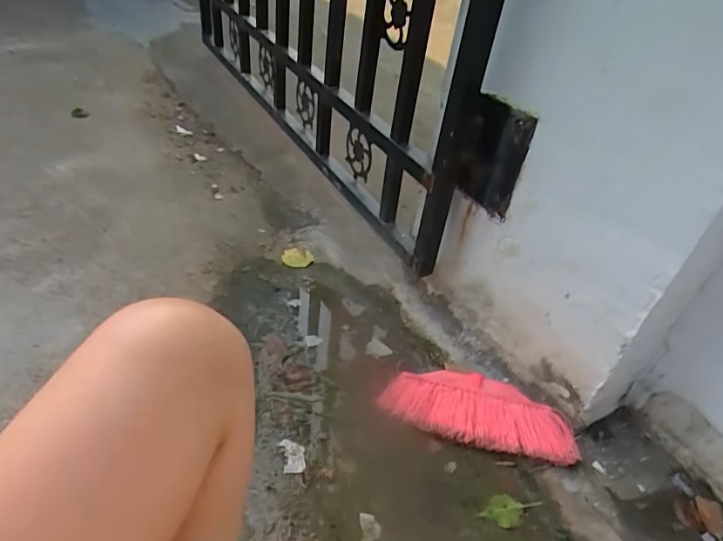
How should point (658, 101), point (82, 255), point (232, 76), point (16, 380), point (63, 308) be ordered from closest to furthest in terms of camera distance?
point (658, 101) → point (16, 380) → point (63, 308) → point (82, 255) → point (232, 76)

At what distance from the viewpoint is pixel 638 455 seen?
2.858 feet

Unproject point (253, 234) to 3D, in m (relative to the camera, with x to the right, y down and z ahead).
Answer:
(-0.276, -0.093, 1.294)

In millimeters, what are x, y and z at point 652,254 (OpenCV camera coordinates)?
(401, -22, 693)

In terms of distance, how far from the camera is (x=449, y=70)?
2.893 feet

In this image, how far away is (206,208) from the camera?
1.341 m

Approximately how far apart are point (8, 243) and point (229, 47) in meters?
1.150

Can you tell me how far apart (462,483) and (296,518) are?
27.5 centimetres

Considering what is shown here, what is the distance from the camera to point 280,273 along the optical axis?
3.850 ft

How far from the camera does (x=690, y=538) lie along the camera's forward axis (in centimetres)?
76.7

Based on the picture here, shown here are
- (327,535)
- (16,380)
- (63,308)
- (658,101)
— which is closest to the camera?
(658,101)

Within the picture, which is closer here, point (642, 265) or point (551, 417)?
point (642, 265)

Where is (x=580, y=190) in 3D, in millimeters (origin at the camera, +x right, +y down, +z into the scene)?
(339, -123, 780)

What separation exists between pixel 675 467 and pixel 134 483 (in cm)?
88.9

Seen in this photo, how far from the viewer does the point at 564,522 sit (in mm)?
789

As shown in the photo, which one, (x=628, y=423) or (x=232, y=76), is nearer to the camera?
(x=628, y=423)

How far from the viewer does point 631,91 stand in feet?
2.255

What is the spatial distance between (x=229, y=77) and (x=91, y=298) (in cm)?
105.2

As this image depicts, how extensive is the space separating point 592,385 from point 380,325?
442mm

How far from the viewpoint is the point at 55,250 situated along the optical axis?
114.9cm

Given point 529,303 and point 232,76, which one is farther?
point 232,76

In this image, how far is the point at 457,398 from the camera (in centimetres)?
91.7

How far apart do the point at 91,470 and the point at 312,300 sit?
2.638 ft
